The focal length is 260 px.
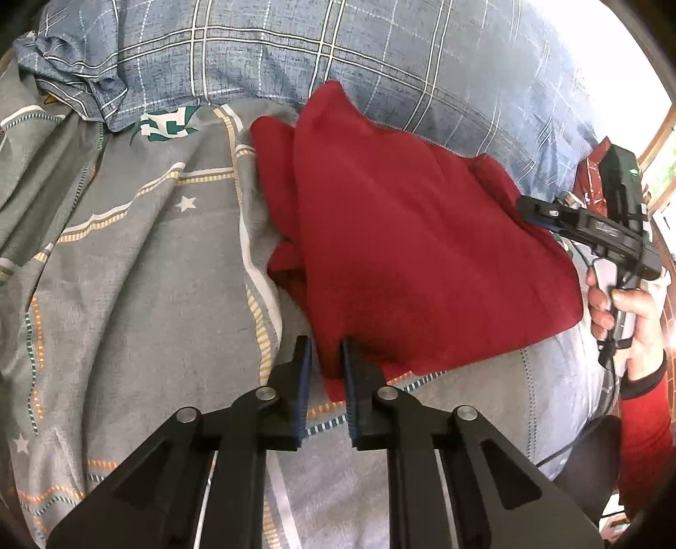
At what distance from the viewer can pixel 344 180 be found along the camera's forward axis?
149 mm

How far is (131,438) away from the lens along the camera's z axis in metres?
0.08

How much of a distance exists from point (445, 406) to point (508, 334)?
78 millimetres

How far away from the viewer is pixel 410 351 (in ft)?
0.44

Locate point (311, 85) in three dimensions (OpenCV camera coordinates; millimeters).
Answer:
(-17, -228, 250)

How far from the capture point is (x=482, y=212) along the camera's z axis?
0.21 m

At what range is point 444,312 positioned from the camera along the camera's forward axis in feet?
0.48

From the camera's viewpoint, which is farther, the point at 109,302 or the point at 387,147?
the point at 387,147

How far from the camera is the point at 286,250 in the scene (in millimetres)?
144

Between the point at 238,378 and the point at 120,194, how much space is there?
0.17m

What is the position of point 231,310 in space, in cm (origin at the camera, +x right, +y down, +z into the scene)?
(-5.1, 1.9, 13.3)

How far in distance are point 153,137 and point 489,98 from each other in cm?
47.7

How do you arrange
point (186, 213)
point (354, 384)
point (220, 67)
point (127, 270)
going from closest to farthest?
1. point (354, 384)
2. point (127, 270)
3. point (186, 213)
4. point (220, 67)

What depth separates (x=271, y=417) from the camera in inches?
2.76

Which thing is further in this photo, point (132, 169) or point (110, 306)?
point (132, 169)

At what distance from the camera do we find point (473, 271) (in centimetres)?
17.6

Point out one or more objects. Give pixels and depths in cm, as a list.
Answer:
- blue plaid pillow (379,55): 23.2 cm
- grey bedsheet (140,287): 12.3 cm
- red garment (414,253): 15.6 cm

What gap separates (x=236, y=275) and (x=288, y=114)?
0.678ft
